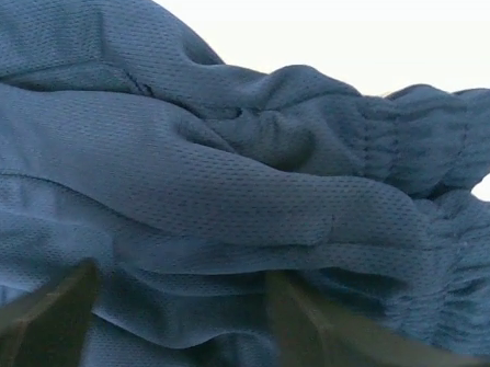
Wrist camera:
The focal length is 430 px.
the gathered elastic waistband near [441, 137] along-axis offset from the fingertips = 0.5 centimeters
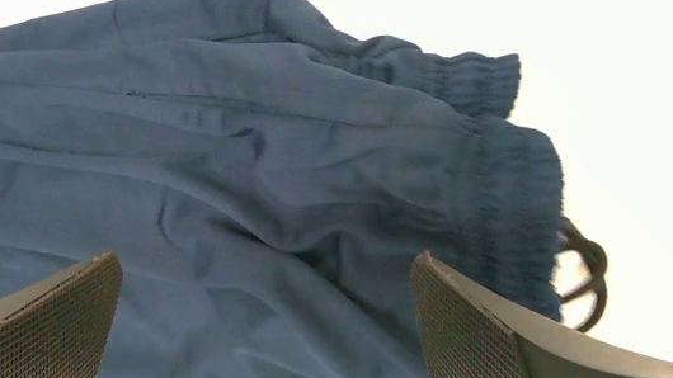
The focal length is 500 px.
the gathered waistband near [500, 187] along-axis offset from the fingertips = 5.4 centimeters
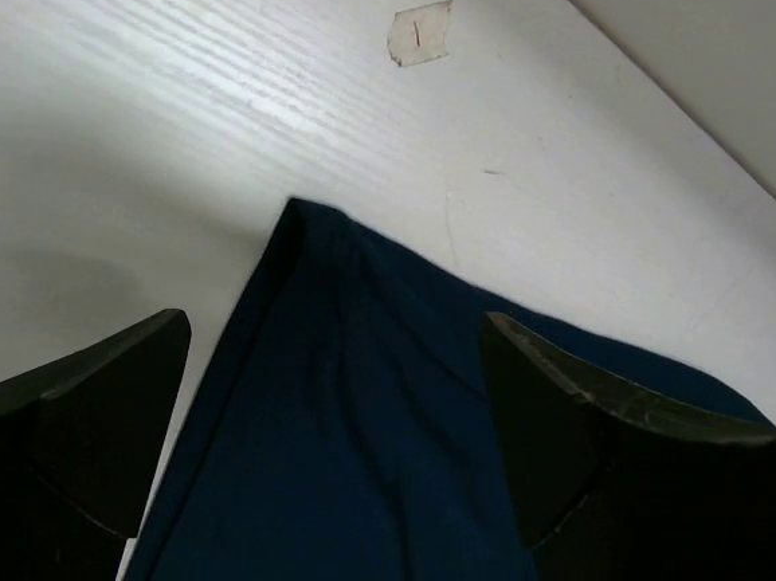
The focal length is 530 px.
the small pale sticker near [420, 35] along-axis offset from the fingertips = 12.4 centimeters
